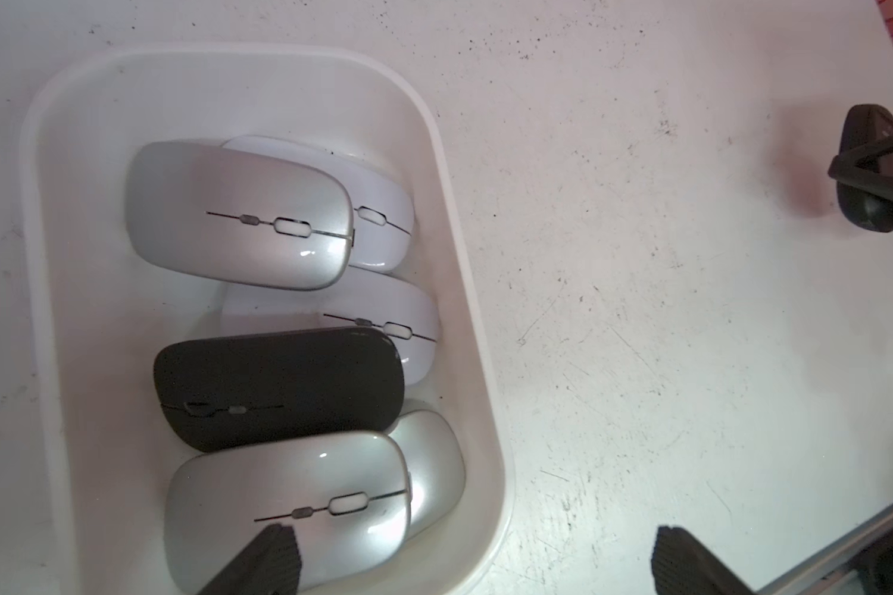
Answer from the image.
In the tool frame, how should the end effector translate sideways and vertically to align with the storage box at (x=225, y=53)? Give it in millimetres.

left 118, then up 109

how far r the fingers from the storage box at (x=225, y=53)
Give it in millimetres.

219

